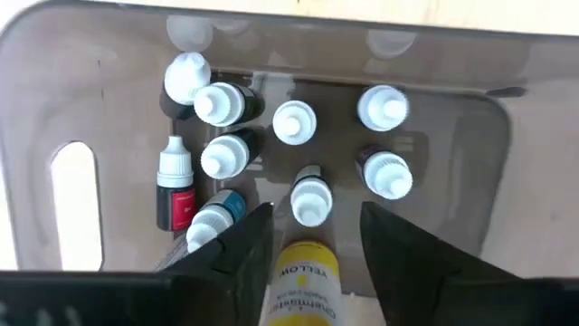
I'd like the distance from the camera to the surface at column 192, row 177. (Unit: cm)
15.0 cm
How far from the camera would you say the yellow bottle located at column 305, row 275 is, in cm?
13.2 cm
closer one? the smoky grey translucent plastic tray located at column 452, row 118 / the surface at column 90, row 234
the smoky grey translucent plastic tray located at column 452, row 118
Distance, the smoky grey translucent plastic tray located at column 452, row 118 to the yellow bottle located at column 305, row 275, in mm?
108 mm
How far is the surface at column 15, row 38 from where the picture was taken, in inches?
6.2 in
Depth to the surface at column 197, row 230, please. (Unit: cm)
12.5 cm
